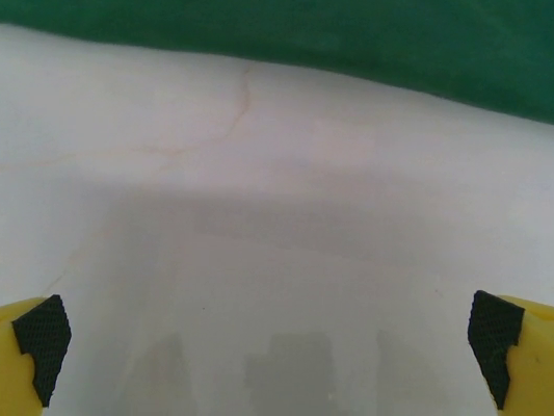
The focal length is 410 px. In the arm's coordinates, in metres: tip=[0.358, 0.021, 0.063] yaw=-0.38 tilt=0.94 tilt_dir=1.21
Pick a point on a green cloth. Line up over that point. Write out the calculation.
Green cloth: at (465, 9)
Going straight down, the gripper lands at: (270, 338)
Offset right in the image ≈ 0.088 m
Offset up in the image ≈ 0.129 m
Image right, in the arm's axes = (cos(yaw), sin(yaw)) = (cos(-0.38), sin(-0.38)) = (0.929, -0.371)
Image up, in the arm's axes = (-sin(yaw), cos(yaw)) = (0.371, 0.929)
Move = offset right × image right + offset up × image up = 0.088 × (0.929, -0.371) + 0.129 × (0.371, 0.929) = (0.130, 0.087) m
New position = tip + move = (0.358, 0.021) + (0.130, 0.087) = (0.488, 0.108) m
Length of the move = √(0.130² + 0.087²) = 0.156 m
Already lined up (within 0.02 m)? 0.156 ≥ 0.02, so no
